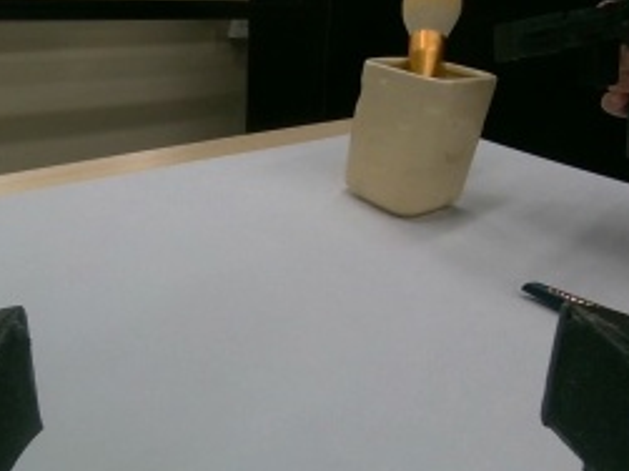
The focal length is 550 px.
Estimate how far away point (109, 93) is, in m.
1.58
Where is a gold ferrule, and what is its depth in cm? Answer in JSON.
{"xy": [424, 41], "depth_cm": 43.5}
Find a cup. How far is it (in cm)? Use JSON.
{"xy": [422, 113], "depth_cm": 39.2}
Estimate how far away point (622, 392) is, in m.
0.07
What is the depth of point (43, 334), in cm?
27.8
